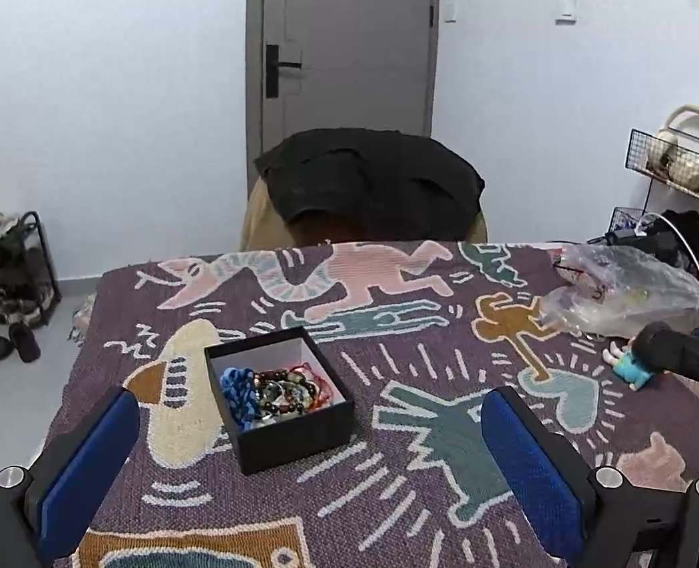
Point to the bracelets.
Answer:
[278, 393]

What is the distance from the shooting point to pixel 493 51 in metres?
1.33

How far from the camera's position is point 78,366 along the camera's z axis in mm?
386

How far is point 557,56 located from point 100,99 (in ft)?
5.72

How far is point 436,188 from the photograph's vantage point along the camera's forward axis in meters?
0.83

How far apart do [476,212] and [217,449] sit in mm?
716

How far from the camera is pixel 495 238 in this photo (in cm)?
154.0

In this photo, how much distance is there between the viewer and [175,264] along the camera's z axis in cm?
57.3

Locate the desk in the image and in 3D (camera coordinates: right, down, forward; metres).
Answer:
[425,479], at (0.070, 0.172, 0.329)

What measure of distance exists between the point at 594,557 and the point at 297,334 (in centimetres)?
38.1

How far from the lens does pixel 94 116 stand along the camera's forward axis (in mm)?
1383

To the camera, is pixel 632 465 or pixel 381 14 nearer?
pixel 632 465

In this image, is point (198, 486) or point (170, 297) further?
point (170, 297)

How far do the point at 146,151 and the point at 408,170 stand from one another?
126.1 centimetres

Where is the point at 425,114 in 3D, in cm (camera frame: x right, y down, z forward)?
(38.7, -82.3, 186.7)

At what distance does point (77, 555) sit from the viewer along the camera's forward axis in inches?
8.06

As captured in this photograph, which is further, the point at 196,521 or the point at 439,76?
the point at 439,76

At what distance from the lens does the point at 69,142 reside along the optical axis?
138.7 centimetres

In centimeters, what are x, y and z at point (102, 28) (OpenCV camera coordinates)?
(-98.6, -105.2, 121.1)
